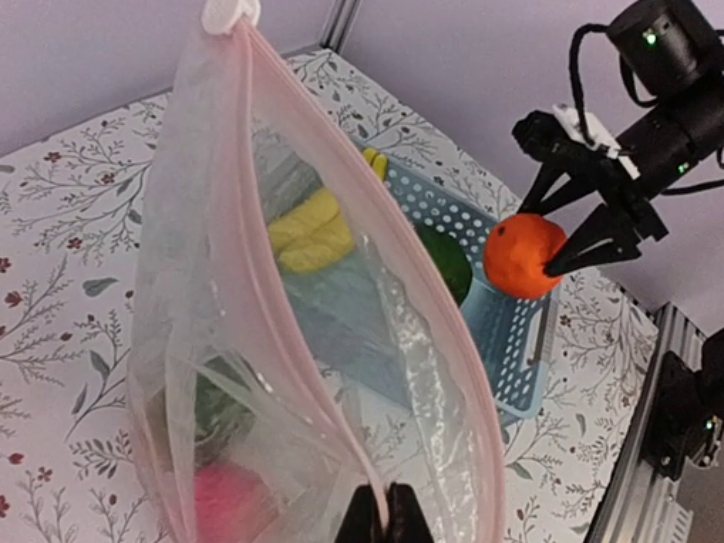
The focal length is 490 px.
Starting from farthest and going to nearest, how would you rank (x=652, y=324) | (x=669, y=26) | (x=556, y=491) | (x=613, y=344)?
(x=652, y=324) > (x=613, y=344) > (x=556, y=491) > (x=669, y=26)

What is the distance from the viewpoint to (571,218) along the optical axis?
67.5 centimetres

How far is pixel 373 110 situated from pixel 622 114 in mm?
364

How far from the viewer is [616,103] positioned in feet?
1.918

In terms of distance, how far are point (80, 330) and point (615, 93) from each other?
27.35 inches

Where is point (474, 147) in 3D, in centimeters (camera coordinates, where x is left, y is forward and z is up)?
(-18.3, 76.0, 20.3)

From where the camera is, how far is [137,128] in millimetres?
512

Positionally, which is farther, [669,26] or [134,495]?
[134,495]

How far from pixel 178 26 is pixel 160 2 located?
0.170 feet

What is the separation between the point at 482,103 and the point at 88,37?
1.852ft

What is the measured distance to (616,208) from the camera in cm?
30.8

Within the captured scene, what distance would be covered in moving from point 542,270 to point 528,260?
0.014 meters

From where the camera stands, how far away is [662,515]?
0.434 metres

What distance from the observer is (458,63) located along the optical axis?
0.700m

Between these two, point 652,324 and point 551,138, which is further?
point 652,324

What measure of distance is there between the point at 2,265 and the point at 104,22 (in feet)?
0.919

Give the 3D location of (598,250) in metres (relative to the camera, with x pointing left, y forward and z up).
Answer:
(-0.181, 0.341, 0.015)

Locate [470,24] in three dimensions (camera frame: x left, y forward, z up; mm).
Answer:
(-161, 655, 373)

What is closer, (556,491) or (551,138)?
(551,138)

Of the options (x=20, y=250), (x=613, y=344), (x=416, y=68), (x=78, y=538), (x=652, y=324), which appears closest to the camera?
(x=78, y=538)

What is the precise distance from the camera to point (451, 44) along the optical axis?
690mm

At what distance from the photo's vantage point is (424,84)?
0.754 m

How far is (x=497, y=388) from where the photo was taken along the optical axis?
17.34 inches
